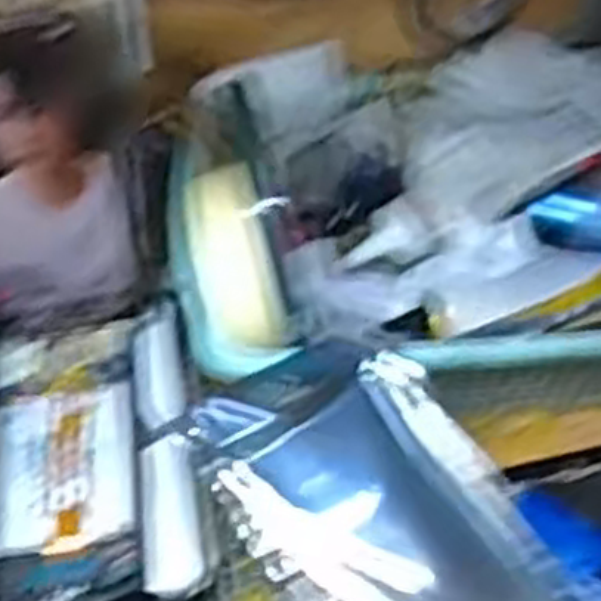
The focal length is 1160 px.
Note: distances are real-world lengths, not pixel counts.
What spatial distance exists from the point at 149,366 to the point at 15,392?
0.064 m

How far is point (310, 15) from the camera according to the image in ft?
1.956

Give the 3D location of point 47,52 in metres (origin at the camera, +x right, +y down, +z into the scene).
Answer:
(-0.103, -0.100, 0.479)

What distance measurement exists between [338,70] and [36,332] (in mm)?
204

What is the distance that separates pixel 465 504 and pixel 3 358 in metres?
0.226

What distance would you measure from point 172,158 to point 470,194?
0.477ft

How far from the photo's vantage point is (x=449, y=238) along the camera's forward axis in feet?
1.832

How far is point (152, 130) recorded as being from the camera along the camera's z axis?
0.584m

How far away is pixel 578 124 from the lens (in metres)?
0.580

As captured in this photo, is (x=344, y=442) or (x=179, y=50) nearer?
(x=344, y=442)

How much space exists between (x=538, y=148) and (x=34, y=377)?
25.9 centimetres

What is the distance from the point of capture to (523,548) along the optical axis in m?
0.462

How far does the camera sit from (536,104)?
1.989 feet

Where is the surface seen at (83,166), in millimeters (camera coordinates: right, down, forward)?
(-94, -58, 508)

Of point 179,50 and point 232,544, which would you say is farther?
point 179,50

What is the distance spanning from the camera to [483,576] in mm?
456

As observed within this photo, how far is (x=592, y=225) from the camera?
56.9 centimetres

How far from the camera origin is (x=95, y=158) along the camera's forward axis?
1.671 feet

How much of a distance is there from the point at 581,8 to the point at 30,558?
0.379 meters

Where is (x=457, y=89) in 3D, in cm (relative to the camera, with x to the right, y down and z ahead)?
(7.7, -10.4, 61.6)
